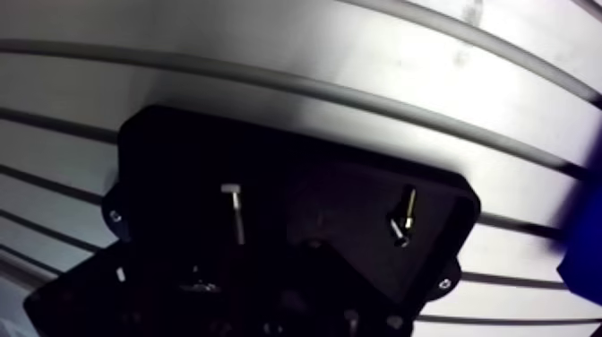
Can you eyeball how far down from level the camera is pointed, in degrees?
62
